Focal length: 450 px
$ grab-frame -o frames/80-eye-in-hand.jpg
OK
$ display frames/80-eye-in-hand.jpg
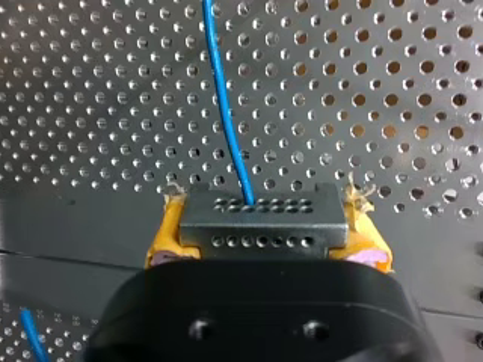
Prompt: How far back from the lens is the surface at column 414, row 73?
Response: 277 mm

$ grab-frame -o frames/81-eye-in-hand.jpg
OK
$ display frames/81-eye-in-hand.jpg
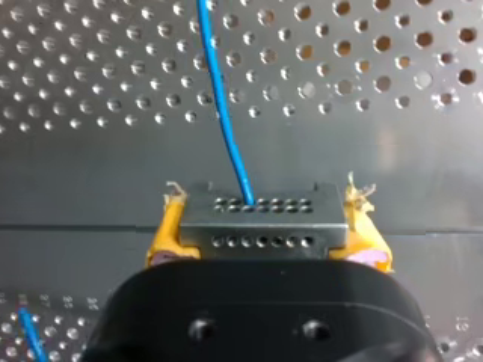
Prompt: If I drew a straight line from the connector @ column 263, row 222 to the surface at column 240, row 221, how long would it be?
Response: 6 mm

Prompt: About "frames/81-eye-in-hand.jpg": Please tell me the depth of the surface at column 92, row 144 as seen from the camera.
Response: 295 mm

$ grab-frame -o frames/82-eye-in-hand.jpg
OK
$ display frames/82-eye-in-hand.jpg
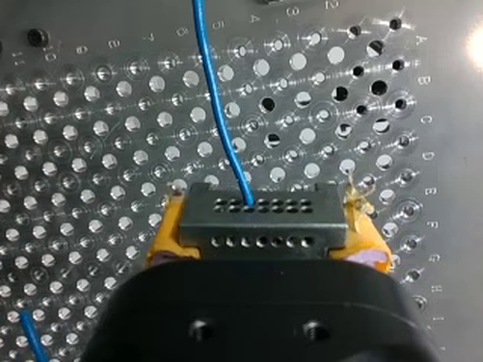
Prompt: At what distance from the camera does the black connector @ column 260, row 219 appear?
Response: 116 mm

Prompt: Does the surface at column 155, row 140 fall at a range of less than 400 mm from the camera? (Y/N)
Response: Y

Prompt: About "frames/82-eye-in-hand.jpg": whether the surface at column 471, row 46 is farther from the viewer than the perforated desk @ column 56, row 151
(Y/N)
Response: N

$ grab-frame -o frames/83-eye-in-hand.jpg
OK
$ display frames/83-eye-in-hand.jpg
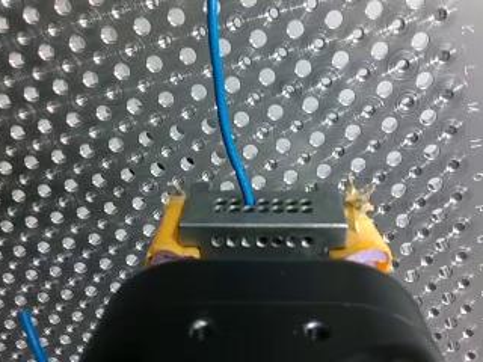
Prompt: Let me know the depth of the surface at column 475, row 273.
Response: 274 mm

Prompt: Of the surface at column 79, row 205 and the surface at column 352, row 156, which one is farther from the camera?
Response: the surface at column 79, row 205

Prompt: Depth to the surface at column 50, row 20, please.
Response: 256 mm

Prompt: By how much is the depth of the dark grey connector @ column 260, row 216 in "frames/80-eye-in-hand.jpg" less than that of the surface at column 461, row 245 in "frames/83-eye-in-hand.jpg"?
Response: 153 mm

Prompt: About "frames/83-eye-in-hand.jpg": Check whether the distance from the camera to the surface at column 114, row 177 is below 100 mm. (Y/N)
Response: N

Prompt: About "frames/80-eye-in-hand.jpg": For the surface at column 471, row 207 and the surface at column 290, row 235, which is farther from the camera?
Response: the surface at column 471, row 207

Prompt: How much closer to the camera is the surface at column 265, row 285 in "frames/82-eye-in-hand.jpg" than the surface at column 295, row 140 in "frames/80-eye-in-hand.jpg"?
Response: 230 mm

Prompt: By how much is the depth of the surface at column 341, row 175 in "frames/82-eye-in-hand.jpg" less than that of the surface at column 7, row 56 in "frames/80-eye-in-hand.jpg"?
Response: 132 mm

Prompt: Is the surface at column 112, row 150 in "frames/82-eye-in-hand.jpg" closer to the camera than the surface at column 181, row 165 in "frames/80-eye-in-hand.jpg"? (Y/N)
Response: Y

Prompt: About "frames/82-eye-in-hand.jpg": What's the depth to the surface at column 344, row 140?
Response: 248 mm

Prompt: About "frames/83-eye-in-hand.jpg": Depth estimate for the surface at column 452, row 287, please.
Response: 281 mm

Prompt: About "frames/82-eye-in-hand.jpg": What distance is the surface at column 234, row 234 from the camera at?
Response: 115 mm

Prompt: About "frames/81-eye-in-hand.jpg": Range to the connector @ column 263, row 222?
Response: 113 mm

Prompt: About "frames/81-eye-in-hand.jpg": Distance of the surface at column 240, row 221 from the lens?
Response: 114 mm

